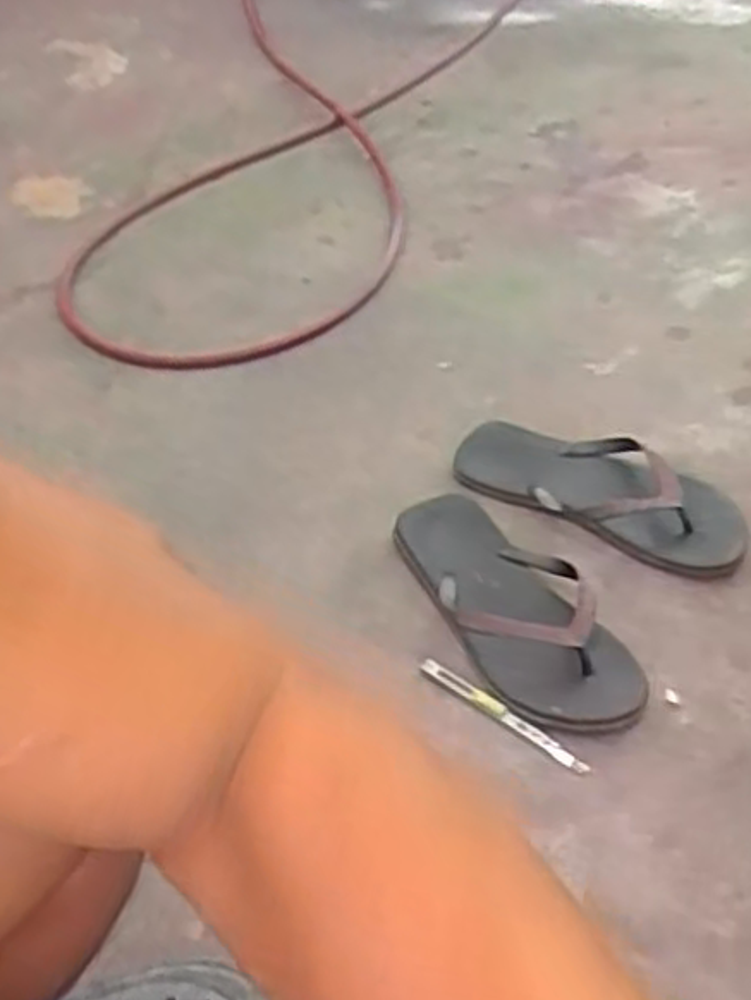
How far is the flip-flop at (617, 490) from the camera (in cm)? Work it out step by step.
Edges: (470, 432), (747, 549)
Physical span ≈ 26.3 cm
Apparent span = √((747 − 470)² + (549 − 432)²) = 301 px
Focal length ≈ 1130 px
Depth = focal length × physical span / apparent span = 1130 × 26.3 / 301 = 98.7 cm
